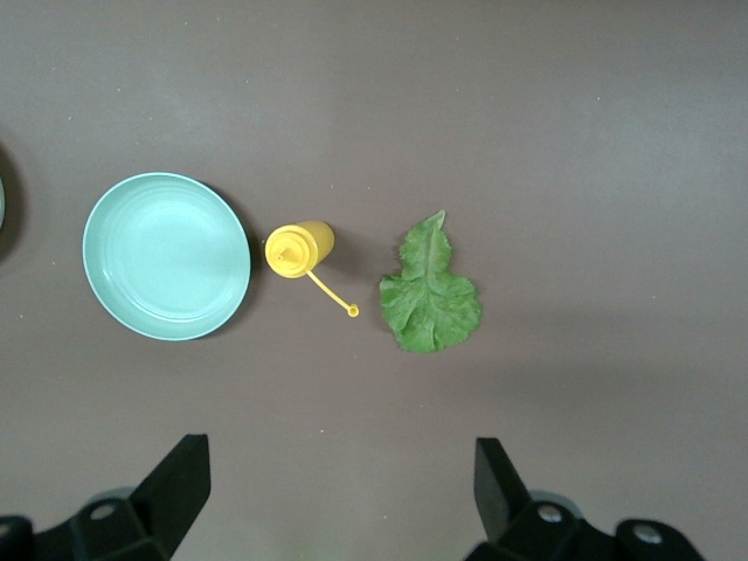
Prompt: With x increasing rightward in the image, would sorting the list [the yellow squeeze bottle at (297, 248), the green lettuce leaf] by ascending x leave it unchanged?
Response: yes

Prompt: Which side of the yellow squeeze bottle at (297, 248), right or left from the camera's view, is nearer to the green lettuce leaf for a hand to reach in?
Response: right

